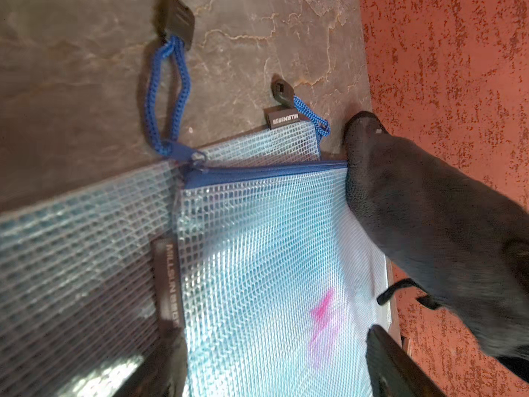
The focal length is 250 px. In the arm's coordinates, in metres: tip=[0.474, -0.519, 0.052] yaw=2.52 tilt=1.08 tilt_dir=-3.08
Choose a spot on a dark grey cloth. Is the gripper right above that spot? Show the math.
Dark grey cloth: at (439, 221)
Going straight down, the gripper lands at: (218, 321)
Error right in the picture: about 0.169 m
Error up in the picture: about 0.045 m
Picture right, in the arm's axes = (cos(yaw), sin(yaw)) = (cos(2.52), sin(2.52)) = (-0.813, 0.582)
Picture up, in the arm's axes = (-sin(yaw), cos(yaw)) = (-0.582, -0.813)
Move = error right * picture right + error up * picture up = 0.169 * (-0.813, 0.582) + 0.045 * (-0.582, -0.813) = (-0.164, 0.062) m
Goal = tip + move = (0.474, -0.519) + (-0.164, 0.062) = (0.310, -0.457) m
Distance to move = sqrt((-0.164)^2 + 0.062^2) = 0.175 m
Lined up (within 0.02 m)? 0.175 >= 0.02, so no
